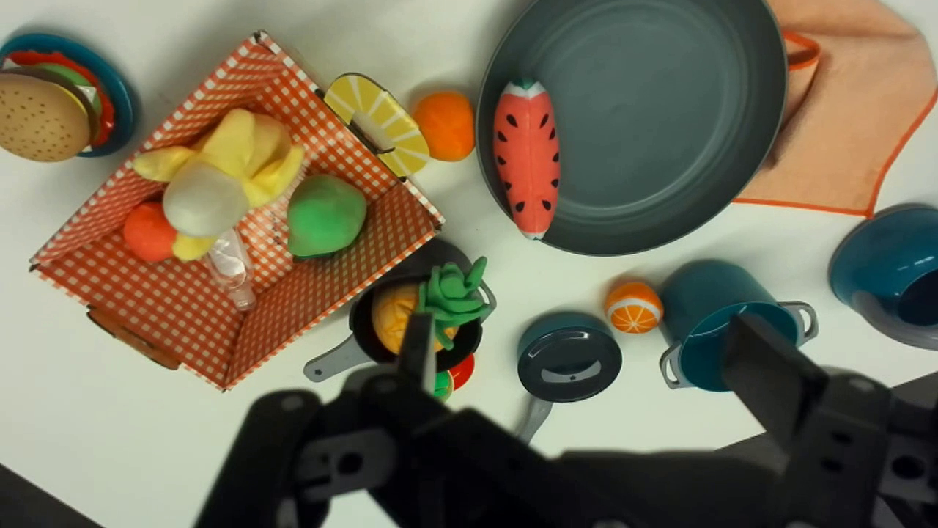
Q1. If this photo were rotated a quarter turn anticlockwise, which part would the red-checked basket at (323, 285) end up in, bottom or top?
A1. bottom

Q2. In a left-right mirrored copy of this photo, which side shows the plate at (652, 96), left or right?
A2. left

